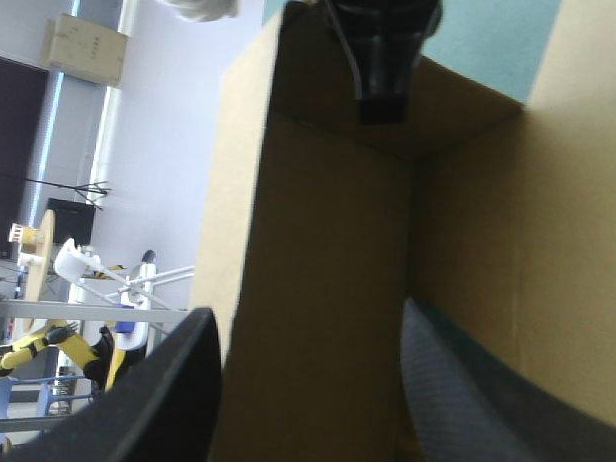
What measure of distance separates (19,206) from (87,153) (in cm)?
79.2

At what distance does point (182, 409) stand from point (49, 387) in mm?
4847

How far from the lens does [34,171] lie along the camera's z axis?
4.57 metres

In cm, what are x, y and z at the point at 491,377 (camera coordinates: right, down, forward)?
(3.0, 2.4, 8.3)

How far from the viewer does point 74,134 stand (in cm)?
479.9

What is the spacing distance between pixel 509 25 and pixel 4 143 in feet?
16.56

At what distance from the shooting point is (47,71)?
185.63 inches

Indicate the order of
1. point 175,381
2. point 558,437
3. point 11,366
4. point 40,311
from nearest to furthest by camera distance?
point 558,437 < point 175,381 < point 40,311 < point 11,366

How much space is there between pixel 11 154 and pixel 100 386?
7.816 feet

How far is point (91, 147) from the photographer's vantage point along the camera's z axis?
4879 millimetres

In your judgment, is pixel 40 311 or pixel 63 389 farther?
pixel 63 389

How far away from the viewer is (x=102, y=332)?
360.0 cm

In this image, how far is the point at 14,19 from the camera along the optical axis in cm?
445.2

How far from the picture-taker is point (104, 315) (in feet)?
5.95

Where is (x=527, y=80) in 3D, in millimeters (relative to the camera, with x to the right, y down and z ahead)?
(151, -104, 340)

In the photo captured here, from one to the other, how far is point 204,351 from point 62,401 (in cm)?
477.2

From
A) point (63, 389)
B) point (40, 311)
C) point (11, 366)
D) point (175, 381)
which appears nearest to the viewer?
point (175, 381)

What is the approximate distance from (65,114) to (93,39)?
790mm

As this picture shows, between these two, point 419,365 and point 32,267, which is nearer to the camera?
point 419,365

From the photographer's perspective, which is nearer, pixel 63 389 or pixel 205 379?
pixel 205 379

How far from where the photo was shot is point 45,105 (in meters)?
4.69

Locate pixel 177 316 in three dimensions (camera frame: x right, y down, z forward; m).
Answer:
(-0.536, 0.351, 2.051)

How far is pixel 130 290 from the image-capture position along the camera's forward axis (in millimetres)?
2559
